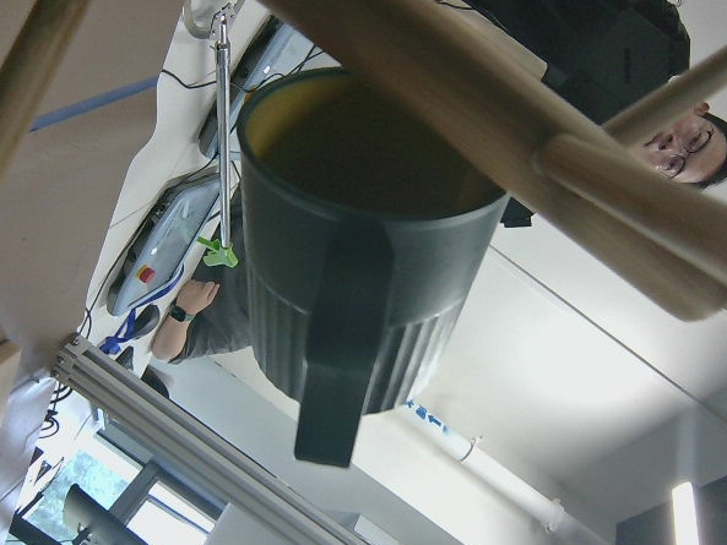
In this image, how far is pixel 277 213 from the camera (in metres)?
0.146

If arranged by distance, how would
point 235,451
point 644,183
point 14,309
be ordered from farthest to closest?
point 235,451 → point 14,309 → point 644,183

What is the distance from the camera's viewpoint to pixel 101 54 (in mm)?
376

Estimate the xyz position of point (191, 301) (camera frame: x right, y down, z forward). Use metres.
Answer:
(-0.467, 0.080, 1.544)

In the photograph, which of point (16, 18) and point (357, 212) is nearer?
point (357, 212)

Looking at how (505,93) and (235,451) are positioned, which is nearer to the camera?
(505,93)

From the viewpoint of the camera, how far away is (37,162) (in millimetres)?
390

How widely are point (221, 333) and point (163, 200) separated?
0.809m

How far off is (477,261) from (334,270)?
0.168ft

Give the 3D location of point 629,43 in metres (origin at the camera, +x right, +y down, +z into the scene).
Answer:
(0.404, -0.349, 0.872)

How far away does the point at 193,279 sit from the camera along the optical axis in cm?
157.2

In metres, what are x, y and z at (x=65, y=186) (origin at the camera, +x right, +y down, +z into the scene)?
(-0.235, -0.068, 0.446)

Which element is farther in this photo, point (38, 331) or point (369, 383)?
point (38, 331)

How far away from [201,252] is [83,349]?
0.815 metres

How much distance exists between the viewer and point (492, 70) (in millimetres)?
133

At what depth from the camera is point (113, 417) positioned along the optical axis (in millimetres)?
693

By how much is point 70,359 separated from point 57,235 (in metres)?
0.242

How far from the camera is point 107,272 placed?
0.961 m

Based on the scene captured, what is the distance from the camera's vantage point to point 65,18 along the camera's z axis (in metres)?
0.127

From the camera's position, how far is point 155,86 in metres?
0.468

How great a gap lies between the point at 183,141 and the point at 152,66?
0.459 meters

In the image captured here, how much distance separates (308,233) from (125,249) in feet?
2.997

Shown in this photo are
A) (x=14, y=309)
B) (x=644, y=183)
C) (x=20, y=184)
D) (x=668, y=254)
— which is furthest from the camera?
(x=14, y=309)
